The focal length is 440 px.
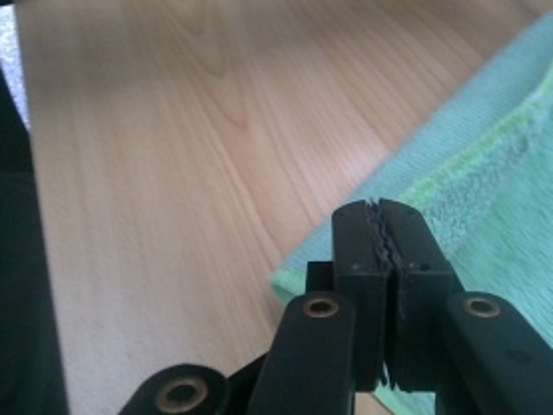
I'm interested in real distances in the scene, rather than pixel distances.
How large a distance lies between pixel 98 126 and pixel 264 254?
115 mm

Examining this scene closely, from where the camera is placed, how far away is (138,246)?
191 mm

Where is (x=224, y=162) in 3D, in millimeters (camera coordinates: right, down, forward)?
(-23, -21, 207)

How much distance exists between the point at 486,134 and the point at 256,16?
15.2 centimetres

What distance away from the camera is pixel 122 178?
21.1 cm

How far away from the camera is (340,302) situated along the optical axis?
71 millimetres

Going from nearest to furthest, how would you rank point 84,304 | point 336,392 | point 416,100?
point 336,392
point 84,304
point 416,100

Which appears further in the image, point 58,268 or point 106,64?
point 106,64

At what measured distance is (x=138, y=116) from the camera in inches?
9.07

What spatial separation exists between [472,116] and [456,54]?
0.148ft

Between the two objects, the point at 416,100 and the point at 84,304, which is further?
the point at 416,100

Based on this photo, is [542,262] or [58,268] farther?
[58,268]

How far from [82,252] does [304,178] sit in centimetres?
9.9

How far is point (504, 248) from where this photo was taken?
0.163m

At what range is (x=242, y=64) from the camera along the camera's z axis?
239 mm

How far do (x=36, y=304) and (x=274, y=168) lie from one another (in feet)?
0.383

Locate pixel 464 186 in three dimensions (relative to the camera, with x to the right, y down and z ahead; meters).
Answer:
(0.076, -0.009, 0.168)

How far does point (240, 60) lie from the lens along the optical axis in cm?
24.2

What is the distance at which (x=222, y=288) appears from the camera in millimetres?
175

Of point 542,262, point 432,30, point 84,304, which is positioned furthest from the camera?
point 432,30

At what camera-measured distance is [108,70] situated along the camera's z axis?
25.2 centimetres

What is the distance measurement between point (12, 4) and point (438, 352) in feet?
1.100

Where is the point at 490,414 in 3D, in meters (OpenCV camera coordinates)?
(0.027, 0.026, 0.051)
